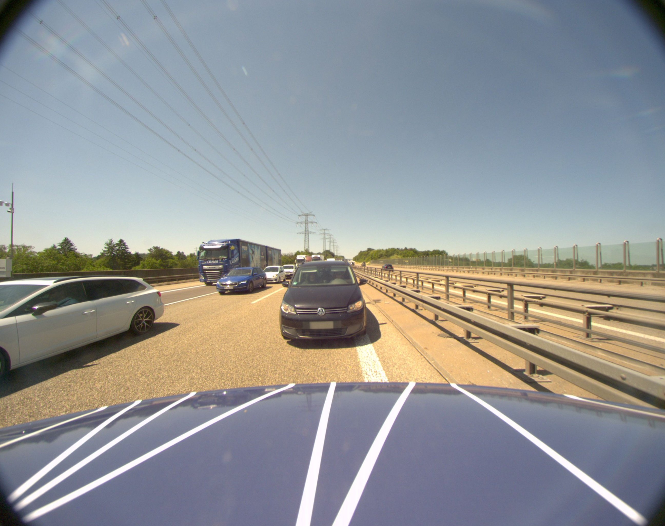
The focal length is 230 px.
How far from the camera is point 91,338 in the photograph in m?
4.28

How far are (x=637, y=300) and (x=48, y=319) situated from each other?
20671mm

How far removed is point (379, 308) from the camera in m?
8.01

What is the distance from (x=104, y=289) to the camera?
15.8ft

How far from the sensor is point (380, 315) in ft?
23.6

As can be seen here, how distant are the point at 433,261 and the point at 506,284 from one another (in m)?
40.0

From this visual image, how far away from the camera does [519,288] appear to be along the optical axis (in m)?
16.3

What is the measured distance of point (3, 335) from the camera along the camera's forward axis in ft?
10.4

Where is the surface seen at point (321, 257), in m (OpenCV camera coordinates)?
(-3.27, -2.10, 62.97)

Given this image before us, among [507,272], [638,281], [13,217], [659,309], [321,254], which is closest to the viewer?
[659,309]

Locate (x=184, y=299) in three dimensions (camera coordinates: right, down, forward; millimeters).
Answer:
(-7722, 1744, 12044)

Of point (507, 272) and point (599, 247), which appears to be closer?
point (599, 247)

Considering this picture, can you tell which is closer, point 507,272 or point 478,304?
point 478,304

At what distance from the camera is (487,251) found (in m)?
37.1

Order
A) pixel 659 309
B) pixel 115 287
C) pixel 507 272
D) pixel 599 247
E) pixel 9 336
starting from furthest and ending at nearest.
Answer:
pixel 507 272 > pixel 599 247 > pixel 659 309 > pixel 115 287 > pixel 9 336

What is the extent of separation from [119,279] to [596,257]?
134ft

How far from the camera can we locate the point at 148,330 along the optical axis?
5599mm

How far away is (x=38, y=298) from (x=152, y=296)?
2260mm

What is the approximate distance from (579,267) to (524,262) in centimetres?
646

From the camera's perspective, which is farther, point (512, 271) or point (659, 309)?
point (512, 271)

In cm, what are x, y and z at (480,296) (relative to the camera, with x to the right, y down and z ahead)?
(446, 93, 710)

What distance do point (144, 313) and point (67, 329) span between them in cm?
163

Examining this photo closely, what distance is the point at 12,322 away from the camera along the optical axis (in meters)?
3.36
